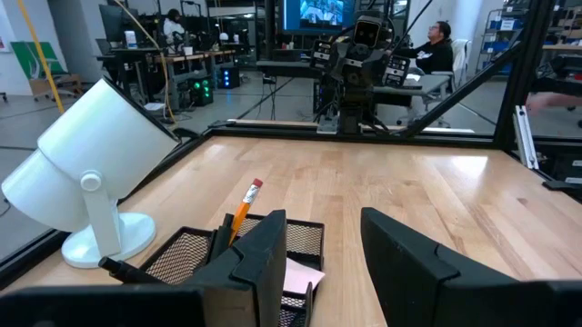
The Euclidean distance from the gripper fingertips to the orange pencil is 113 mm.
